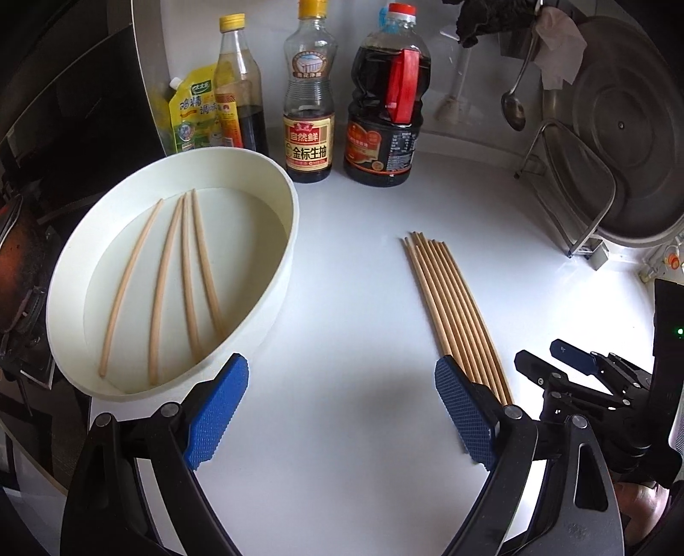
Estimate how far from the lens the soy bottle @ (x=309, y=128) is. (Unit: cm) 27.4 cm or so.
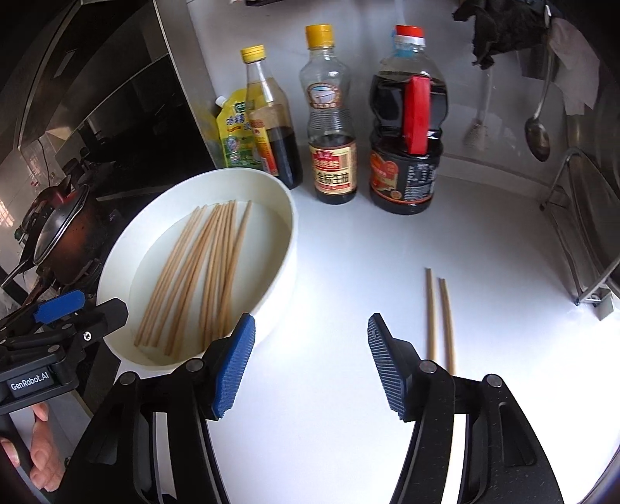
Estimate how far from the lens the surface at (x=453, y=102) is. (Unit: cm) 26.7 cm or so.
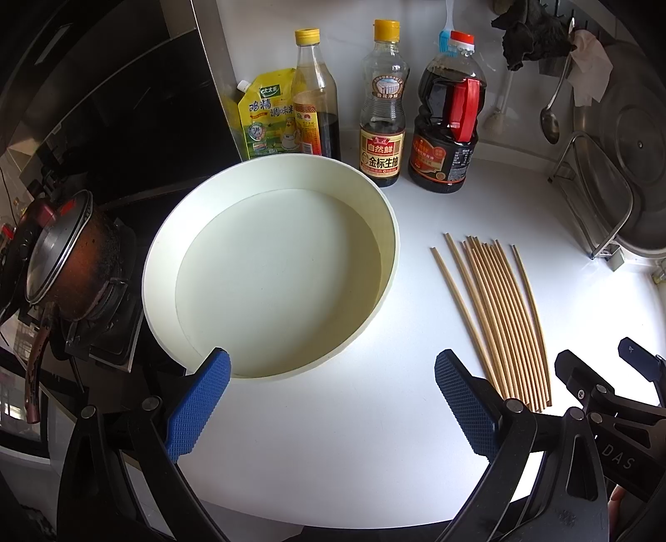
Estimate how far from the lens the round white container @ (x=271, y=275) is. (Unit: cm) 28.9 cm or so.
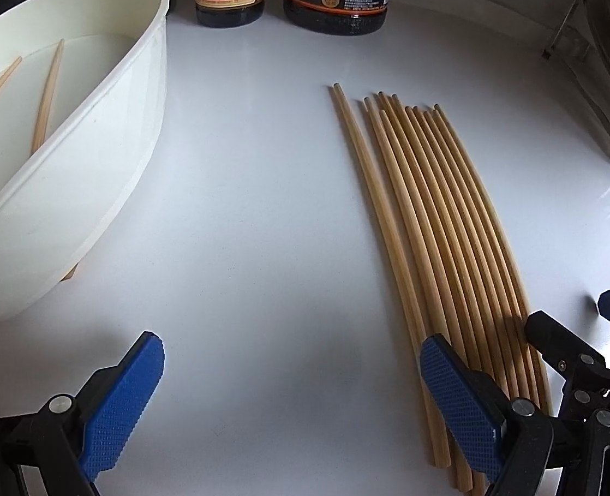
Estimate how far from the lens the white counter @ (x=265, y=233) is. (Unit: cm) 16.5 cm or so.
